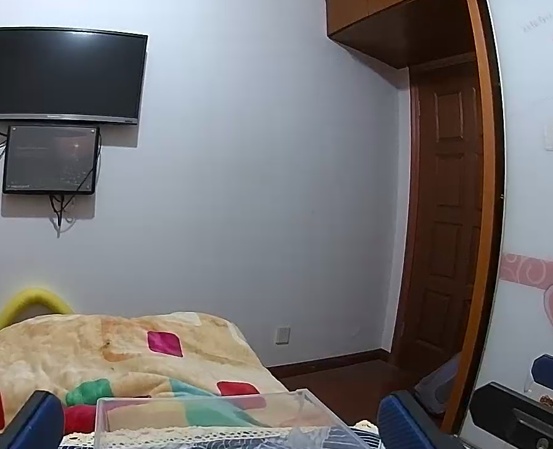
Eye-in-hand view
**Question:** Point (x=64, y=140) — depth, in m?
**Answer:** Maybe 1.338 meters.

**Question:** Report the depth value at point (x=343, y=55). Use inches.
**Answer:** I'd say 86.5 inches.

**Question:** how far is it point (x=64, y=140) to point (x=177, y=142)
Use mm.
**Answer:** Looks like 517 millimeters.

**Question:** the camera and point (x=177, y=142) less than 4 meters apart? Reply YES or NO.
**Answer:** YES

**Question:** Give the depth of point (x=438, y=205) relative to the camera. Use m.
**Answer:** 2.196 meters.

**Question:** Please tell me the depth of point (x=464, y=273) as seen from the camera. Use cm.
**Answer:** Approximately 198.3 centimeters.

